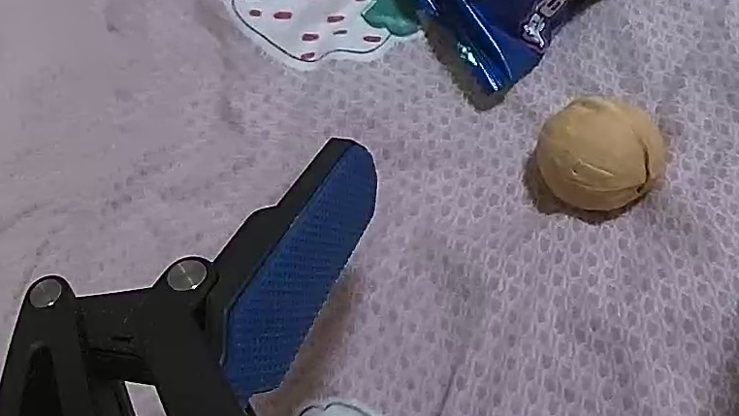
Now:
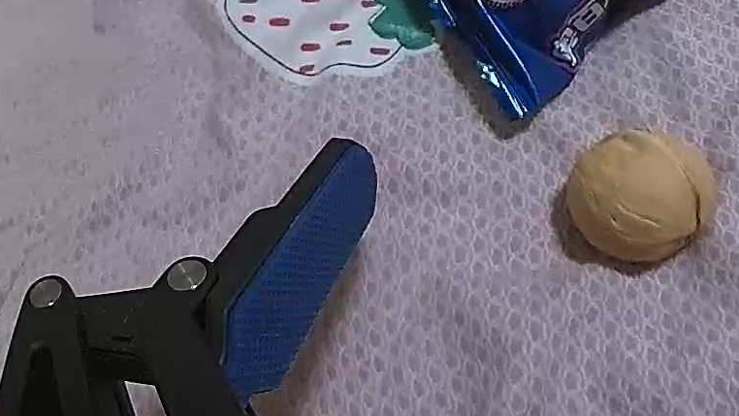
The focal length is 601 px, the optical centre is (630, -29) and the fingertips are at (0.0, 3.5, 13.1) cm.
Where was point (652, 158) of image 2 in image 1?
[607, 119]
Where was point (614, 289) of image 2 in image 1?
[577, 235]
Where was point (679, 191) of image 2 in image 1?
[632, 149]
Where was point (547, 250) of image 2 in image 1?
[520, 204]
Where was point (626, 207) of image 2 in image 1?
[584, 159]
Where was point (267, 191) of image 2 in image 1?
[275, 166]
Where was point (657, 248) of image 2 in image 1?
[612, 196]
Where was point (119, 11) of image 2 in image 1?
[130, 14]
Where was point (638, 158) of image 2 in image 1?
[595, 118]
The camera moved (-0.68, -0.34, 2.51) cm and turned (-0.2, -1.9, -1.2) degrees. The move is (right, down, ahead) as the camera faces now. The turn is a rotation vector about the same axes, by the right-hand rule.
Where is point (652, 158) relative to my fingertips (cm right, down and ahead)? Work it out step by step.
In image 1: (607, 119)
Lens distortion: small
Without the rotation = (607, 119) rotated by (0.2, 1.9, 1.2) degrees = (624, 116)
Parallax in y = 116 − 158 = -42 px
Pixels from centre = 116 − (-29) = 145 px
Depth = (focal length × move down − pixels from centre × move ahead) ÷ parallax = (601 × (-0.34) − 145 × 2.51) ÷ (-42) = (-204.34 − 363.95) ÷ (-42) = -568.29 ÷ (-42) = 13.5 cm
Right of the camera ≈ 0.5 cm
Down from the camera ≈ 4.4 cm
From the fingertips = (right, down, depth) − fingertips = (0.5, 4.4, 13.5) − (0.0, 3.5, 13.1) = (0.5, 0.9, 0.4) cm
Between the fingers? yes
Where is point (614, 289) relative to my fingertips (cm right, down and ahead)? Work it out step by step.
In image 1: (577, 235)
Lens distortion: too large to triangulate
Depth ≈ 12.2 cm
Right of the camera ≈ -0.4 cm
Down from the camera ≈ 7.2 cm
From the fingertips = (right, down, depth) − fingertips = (-0.4, 7.2, 12.2) − (0.0, 3.5, 13.1) = (-0.4, 3.7, -0.9) cm
Between the fingers? no
